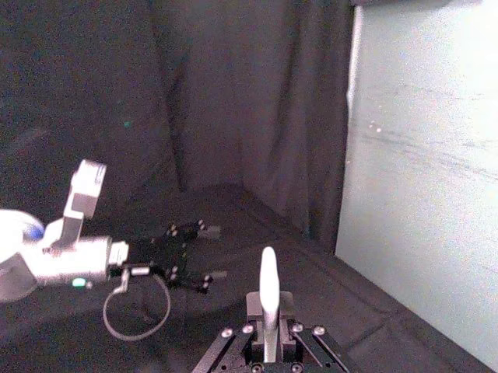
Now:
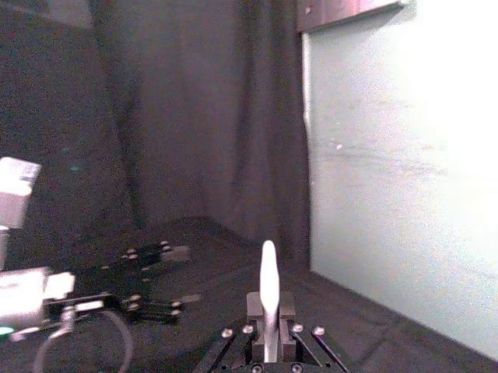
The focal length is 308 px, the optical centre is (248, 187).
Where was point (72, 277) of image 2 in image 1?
[127, 246]
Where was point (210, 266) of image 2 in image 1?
[241, 236]
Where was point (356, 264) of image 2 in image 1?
[380, 244]
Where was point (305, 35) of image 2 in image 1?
[359, 8]
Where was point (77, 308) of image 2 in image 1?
[131, 271]
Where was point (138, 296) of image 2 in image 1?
[178, 268]
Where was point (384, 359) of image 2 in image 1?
[378, 343]
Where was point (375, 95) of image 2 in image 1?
[424, 82]
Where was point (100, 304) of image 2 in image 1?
[148, 270]
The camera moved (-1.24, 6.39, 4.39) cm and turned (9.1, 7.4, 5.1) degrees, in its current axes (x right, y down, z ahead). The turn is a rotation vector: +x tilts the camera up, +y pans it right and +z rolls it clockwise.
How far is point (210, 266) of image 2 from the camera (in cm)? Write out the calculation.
In image 1: (241, 236)
Lens distortion: small
Without the rotation = (241, 236) rotated by (-9.1, -7.4, -5.1) degrees = (207, 291)
Disparity in y = 291 - 266 = 25 px
Pixels from centre = 291 - 187 = 104 px
Depth = (focal length × move down - pixels from centre × move ahead) / disparity = (308 × 6.39 - 104 × 4.39) / 25 = (1968.12 - 456.56) / 25 = 1511.56 / 25 = 60.5 cm
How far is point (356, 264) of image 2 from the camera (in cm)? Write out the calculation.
In image 1: (380, 244)
Lens distortion: small
Without the rotation = (380, 244) rotated by (-9.1, -7.4, -5.1) degrees = (346, 282)
Disparity in y = 282 - 264 = 18 px
Pixels from centre = 282 - 187 = 95 px
Depth = (focal length × move down - pixels from centre × move ahead) / disparity = (308 × 6.39 - 95 × 4.39) / 18 = (1968.12 - 417.05) / 18 = 1551.07 / 18 = 86.2 cm
